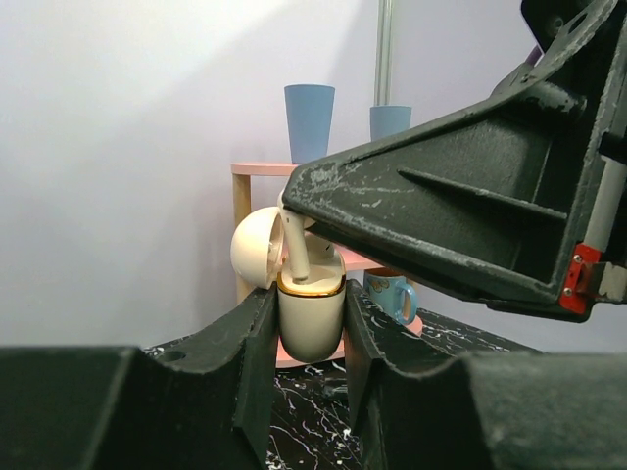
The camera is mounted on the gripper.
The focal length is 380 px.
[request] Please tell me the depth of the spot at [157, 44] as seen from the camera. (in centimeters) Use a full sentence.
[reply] The z-distance from the camera to the spot at [157, 44] is 65.2 cm.
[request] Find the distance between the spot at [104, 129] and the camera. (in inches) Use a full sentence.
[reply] The camera is separated from the spot at [104, 129] by 24.7 in.
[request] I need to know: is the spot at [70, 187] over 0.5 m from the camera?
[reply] yes
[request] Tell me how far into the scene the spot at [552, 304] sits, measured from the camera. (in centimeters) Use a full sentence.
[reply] Measured from the camera, the spot at [552, 304] is 10.2 cm away.
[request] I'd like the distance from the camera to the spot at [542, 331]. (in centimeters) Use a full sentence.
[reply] The camera is separated from the spot at [542, 331] by 81.2 cm.
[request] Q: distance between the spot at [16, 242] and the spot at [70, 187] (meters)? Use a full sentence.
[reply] The 3D distance between the spot at [16, 242] and the spot at [70, 187] comes to 0.113 m.
